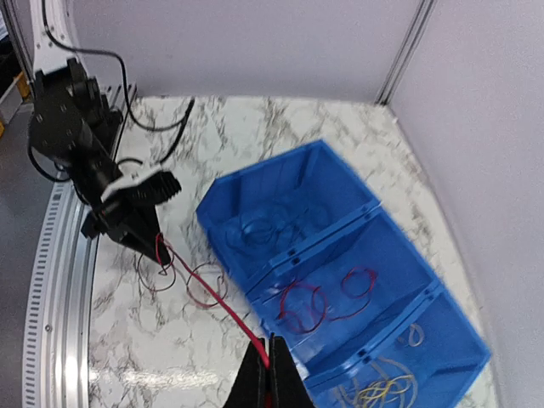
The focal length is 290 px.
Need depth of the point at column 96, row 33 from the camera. Looks like 54.0 centimeters.
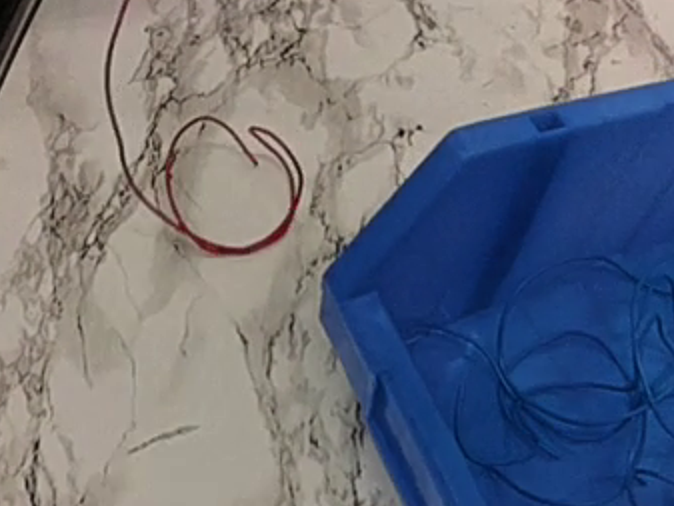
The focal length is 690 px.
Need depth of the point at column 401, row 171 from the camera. Looks like 32.6 centimeters.
